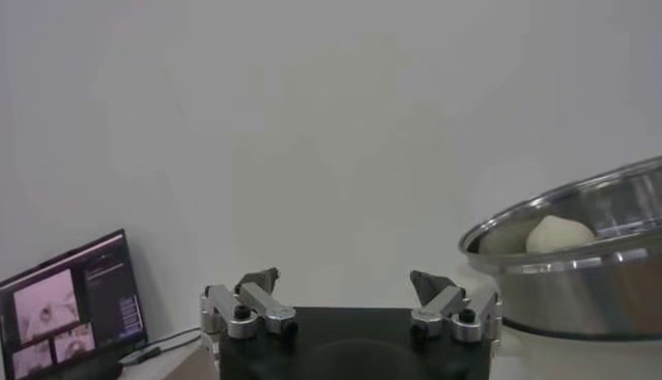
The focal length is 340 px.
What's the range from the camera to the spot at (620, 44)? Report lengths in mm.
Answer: Its depth is about 619 mm.
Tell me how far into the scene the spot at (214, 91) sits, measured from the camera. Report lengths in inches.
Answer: I'd estimate 31.2 in.
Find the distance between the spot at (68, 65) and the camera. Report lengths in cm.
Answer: About 87.2 cm from the camera.
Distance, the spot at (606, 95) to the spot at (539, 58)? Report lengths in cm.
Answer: About 13.8 cm apart.
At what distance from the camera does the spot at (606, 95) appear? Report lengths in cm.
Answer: Close to 62.5 cm.
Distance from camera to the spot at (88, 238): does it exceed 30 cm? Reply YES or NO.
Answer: YES
